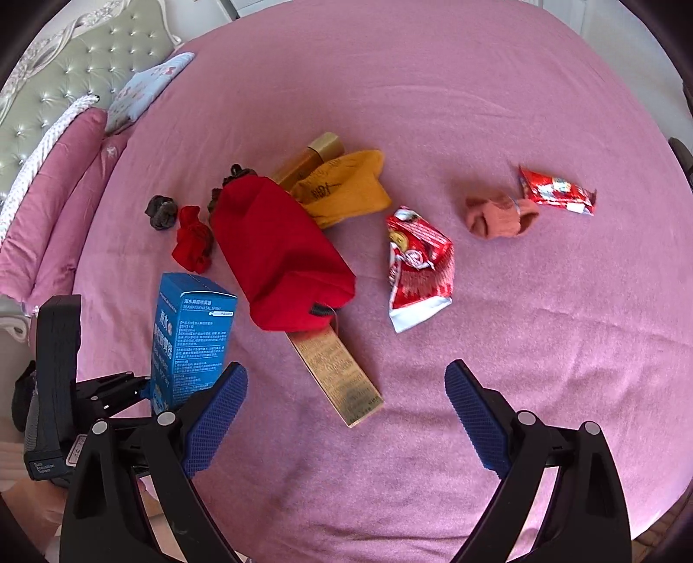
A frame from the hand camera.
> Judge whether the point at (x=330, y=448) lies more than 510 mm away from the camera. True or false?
false
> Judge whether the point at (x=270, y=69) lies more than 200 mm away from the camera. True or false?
true
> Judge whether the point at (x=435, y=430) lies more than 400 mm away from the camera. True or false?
false
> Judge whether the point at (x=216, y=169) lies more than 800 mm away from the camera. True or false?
false
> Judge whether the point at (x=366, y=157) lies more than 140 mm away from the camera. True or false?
true
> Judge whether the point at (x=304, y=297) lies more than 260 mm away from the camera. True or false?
false
